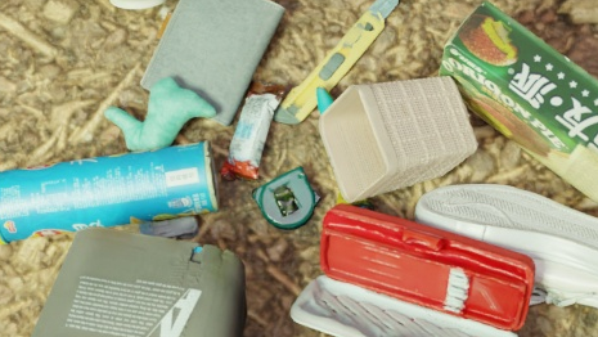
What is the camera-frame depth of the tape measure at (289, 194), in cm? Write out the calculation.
Opposite edges: (262, 216), (313, 188)
Actual size across the line of sight ~ 5.5 cm
Size in the image = sqrt((313 - 262)**2 + (216 - 188)**2) = 58 px
Focal length ~ 1180 px
Depth = focal length * actual size / size in the image = 1180 * 5.5 / 58 = 111.9 cm
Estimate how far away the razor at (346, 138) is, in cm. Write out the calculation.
Opposite edges: (323, 87), (355, 203)
Actual size across the line of sight ~ 11.6 cm
Size in the image = sqrt((355 - 323)**2 + (203 - 87)**2) = 120 px
Depth = focal length * actual size / size in the image = 1180 * 11.6 / 120 = 114.1 cm
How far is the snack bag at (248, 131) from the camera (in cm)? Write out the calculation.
Opposite edges: (265, 86), (238, 179)
Actual size across the line of sight ~ 9.4 cm
Size in the image = sqrt((265 - 238)**2 + (179 - 86)**2) = 97 px
Depth = focal length * actual size / size in the image = 1180 * 9.4 / 97 = 114.4 cm
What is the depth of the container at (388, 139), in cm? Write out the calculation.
Opposite edges: (326, 152), (467, 109)
Actual size across the line of sight ~ 13.6 cm
Size in the image = sqrt((467 - 326)**2 + (152 - 109)**2) = 147 px
Depth = focal length * actual size / size in the image = 1180 * 13.6 / 147 = 109.2 cm
